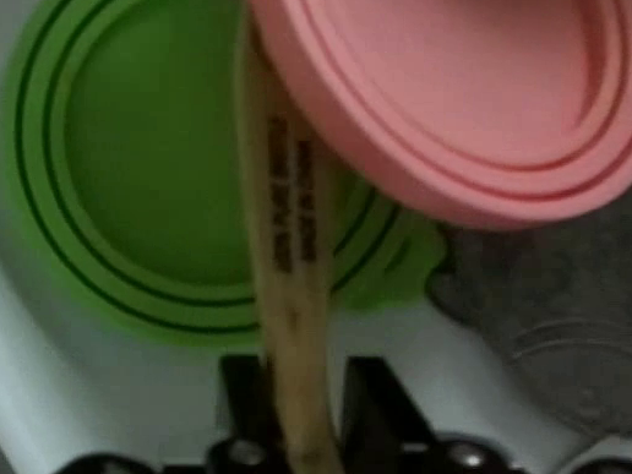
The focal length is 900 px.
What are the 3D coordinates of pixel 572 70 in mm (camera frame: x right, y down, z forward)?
(45, -30, 179)

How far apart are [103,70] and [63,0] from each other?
0.02 m

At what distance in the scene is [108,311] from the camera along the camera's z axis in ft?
0.60

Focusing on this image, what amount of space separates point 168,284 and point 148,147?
0.03 metres

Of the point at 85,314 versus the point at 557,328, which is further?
the point at 557,328

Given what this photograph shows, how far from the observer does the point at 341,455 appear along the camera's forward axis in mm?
161

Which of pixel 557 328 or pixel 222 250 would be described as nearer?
pixel 222 250

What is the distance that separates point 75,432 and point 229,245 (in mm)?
51

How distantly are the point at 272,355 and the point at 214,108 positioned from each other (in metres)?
0.06

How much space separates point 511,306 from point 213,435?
0.07 meters

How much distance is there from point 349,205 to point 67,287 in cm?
6.2

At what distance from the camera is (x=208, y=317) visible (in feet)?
0.62

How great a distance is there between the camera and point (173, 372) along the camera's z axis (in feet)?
0.64

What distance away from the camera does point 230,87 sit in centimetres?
19.2

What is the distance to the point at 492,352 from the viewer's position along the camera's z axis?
0.701 ft

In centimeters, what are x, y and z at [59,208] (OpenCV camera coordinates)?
(-5.4, -0.6, 18.4)

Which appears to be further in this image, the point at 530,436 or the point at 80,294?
the point at 530,436

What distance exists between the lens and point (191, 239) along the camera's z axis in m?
0.19

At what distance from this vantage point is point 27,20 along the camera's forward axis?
0.619 ft

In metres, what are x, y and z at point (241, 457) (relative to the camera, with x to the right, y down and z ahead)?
(-0.010, 0.031, 0.125)

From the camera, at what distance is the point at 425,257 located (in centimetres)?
20.5
